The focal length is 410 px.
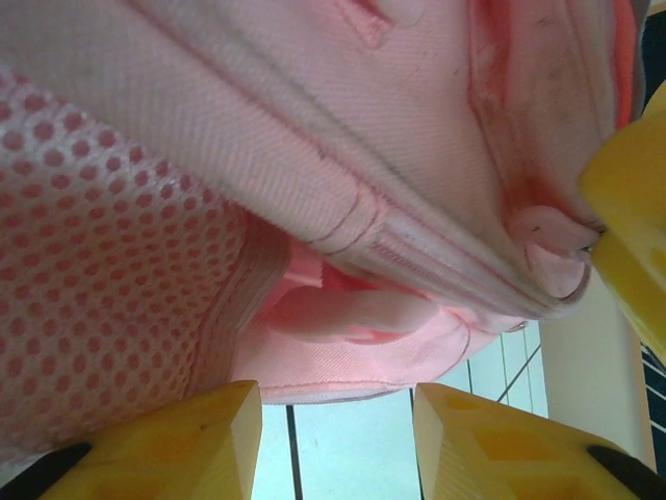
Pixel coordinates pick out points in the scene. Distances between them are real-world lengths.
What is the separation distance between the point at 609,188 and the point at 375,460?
0.170m

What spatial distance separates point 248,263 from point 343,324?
0.105 ft

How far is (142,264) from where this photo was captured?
7.5 centimetres

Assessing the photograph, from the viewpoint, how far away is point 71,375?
6.7cm

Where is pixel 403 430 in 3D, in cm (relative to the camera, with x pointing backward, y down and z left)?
(-22.1, 9.6, -3.9)

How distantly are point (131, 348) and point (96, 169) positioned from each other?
0.105 feet

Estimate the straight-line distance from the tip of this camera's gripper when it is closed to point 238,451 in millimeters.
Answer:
27

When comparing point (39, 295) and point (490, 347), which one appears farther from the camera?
point (490, 347)

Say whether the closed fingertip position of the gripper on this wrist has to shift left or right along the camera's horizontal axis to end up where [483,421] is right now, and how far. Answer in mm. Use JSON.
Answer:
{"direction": "right", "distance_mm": 26}

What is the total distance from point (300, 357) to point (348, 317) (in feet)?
0.080

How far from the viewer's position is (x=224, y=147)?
0.192ft

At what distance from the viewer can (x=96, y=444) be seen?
0.211ft

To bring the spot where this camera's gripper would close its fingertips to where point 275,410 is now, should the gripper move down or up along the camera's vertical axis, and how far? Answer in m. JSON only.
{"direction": "down", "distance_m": 0.022}

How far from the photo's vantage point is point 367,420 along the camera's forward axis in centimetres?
19.4

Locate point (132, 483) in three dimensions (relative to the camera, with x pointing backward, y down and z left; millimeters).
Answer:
(-59, 33, 29)

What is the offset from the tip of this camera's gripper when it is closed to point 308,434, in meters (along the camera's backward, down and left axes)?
(-0.066, 0.037, 0.010)

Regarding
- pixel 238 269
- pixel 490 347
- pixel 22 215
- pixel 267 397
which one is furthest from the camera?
pixel 490 347

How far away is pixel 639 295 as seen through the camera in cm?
10.9

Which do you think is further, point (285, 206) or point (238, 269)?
point (238, 269)

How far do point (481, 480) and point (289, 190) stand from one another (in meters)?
0.050

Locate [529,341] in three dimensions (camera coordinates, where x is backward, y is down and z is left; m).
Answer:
(-0.500, 0.108, -0.242)

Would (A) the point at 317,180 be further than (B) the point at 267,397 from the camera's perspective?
No

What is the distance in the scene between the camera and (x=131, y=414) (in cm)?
7.6

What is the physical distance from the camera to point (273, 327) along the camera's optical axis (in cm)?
10.8

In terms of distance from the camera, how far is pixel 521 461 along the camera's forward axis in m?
0.061

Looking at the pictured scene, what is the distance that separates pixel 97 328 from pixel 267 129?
0.148 ft

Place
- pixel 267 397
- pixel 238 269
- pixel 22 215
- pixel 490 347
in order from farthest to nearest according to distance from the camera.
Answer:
pixel 490 347
pixel 267 397
pixel 238 269
pixel 22 215
